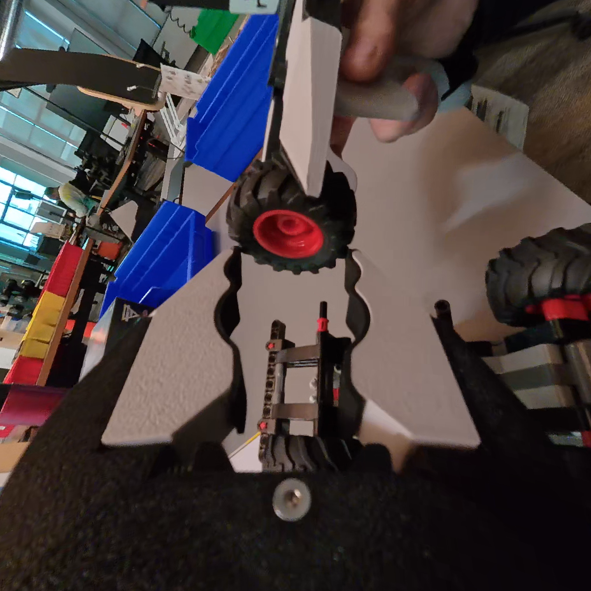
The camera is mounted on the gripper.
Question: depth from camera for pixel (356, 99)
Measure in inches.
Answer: 4.8 in

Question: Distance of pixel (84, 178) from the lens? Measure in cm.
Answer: 443.8 cm

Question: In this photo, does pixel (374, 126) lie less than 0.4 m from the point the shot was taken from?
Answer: yes

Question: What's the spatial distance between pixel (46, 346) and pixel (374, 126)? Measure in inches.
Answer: 78.3 in

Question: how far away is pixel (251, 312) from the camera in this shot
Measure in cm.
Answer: 43.4 cm

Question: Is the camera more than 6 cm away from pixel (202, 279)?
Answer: yes

